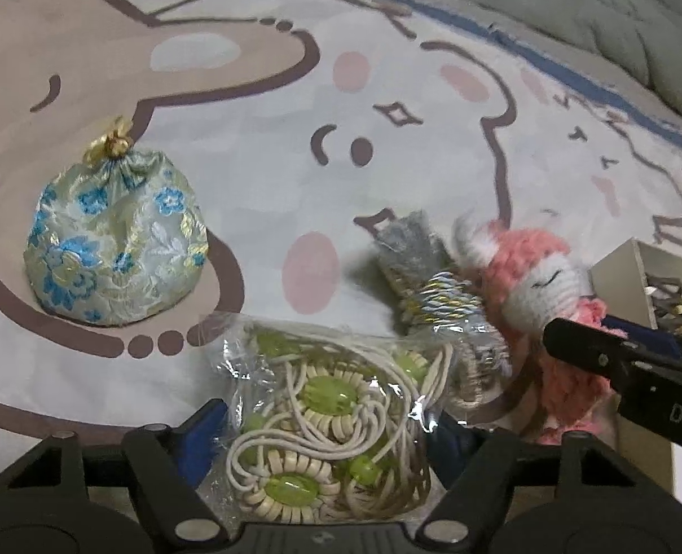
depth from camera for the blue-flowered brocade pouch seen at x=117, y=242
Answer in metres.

Around 0.168 m

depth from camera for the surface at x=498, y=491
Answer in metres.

Around 0.070 m

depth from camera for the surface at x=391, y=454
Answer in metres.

Around 0.120 m

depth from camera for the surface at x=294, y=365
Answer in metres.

Around 0.133 m

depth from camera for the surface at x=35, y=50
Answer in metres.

Around 0.229 m

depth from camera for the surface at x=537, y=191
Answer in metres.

Around 0.303 m

